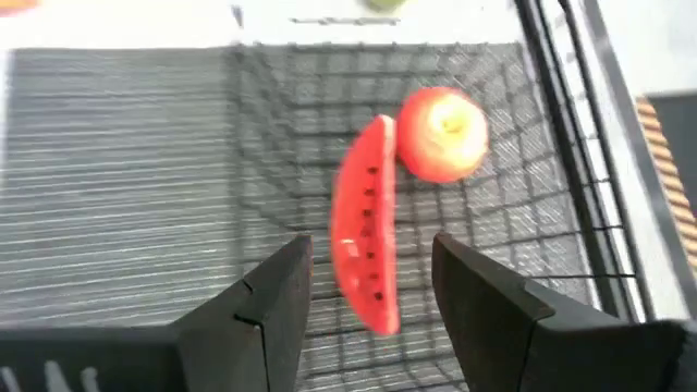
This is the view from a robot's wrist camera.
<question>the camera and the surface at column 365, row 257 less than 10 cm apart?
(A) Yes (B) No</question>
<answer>B</answer>
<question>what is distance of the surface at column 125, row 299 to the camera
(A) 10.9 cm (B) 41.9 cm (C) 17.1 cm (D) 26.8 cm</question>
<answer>D</answer>
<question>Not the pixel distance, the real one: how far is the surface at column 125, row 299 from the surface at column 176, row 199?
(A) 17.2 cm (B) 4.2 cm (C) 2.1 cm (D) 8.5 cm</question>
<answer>D</answer>
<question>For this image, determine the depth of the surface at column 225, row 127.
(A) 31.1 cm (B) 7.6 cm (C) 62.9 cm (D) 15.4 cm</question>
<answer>A</answer>
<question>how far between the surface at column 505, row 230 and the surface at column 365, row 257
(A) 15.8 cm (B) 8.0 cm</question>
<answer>A</answer>
